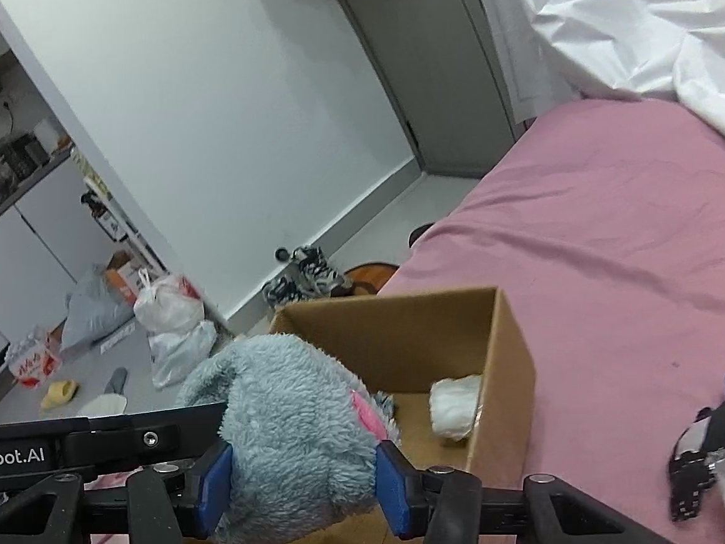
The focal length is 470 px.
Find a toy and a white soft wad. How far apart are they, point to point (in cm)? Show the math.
Toy: at (292, 424), depth: about 13.4 cm
White soft wad: at (454, 405), depth: about 27.3 cm
Offset in the image plane: about 9.6 cm
Depth offset = 27.3 - 13.4 = 13.9 cm
Distance = sqrt(offset in the image plane^2 + depth offset^2) = sqrt(9.6^2 + 13.9^2) = 16.9 cm
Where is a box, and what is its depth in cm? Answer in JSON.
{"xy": [510, 361], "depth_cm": 22.6}
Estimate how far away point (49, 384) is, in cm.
195.5
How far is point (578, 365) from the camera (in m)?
0.278
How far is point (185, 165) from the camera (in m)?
1.231
